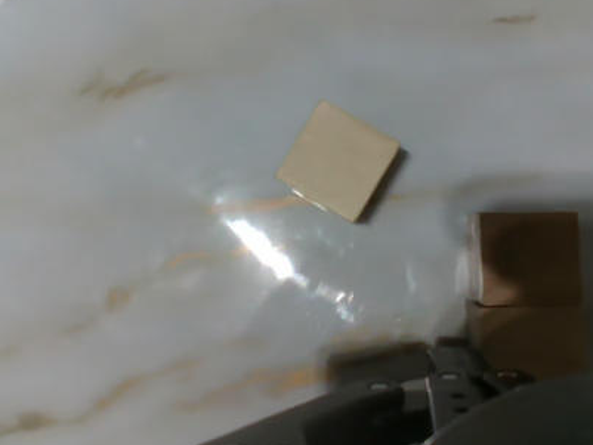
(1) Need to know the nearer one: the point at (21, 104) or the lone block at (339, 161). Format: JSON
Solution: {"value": "lone block at (339, 161)"}
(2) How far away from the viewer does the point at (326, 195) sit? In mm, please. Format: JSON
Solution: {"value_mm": 210}
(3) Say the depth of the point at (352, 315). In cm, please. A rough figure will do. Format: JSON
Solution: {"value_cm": 24}
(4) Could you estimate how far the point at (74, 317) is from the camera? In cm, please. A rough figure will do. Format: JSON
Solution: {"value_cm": 25}
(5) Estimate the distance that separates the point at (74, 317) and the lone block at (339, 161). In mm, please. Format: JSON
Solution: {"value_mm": 113}
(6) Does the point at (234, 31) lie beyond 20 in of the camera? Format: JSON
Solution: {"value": false}
